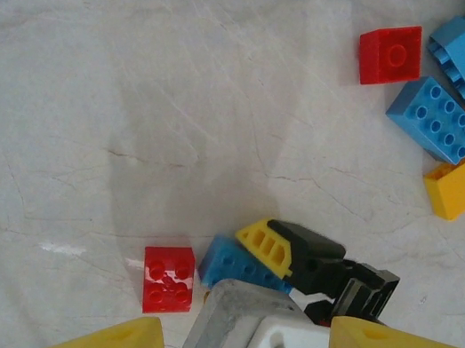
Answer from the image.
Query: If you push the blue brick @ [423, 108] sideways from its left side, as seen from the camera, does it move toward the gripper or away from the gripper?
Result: away from the gripper
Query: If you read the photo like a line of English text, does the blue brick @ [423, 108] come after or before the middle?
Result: after
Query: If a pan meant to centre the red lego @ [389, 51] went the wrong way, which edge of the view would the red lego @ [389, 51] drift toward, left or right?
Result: right
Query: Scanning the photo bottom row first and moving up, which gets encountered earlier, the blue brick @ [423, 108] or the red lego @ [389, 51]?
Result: the blue brick
